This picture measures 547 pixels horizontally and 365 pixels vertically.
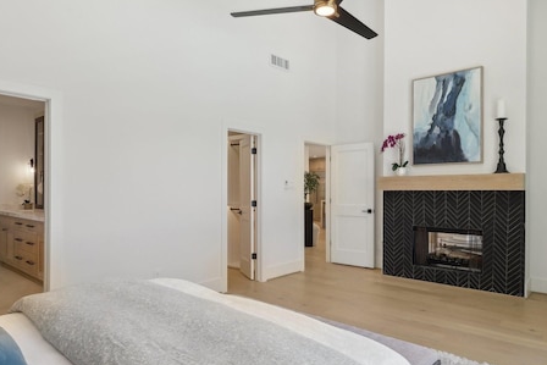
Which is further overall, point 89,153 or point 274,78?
point 274,78

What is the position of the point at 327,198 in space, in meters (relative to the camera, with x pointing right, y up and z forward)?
(0.92, -0.27, 6.09)

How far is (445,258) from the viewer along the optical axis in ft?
16.1

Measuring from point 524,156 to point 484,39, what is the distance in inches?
61.4

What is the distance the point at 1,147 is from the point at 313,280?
5516 mm

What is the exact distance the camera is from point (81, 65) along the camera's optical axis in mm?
3447

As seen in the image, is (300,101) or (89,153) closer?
(89,153)

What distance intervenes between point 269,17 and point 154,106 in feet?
7.25

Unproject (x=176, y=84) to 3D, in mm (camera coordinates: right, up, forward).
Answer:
(-1053, 1067, 4123)

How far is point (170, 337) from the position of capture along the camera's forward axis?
1.32 meters

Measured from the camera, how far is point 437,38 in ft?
15.9

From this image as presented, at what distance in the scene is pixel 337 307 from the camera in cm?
383

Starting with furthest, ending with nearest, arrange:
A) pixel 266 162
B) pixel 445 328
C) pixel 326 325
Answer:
pixel 266 162 → pixel 445 328 → pixel 326 325

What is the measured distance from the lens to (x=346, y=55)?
6.10 meters

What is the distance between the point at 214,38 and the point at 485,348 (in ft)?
13.8

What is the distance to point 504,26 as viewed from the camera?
4.34 metres

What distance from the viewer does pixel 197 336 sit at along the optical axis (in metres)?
1.32

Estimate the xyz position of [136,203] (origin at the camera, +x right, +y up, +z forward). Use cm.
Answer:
(-137, -21, 378)

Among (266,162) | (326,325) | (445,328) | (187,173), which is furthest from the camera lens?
(266,162)

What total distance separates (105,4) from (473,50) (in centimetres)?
424

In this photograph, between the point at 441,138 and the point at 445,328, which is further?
the point at 441,138

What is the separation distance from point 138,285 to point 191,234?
90.3 inches

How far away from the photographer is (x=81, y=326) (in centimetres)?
145
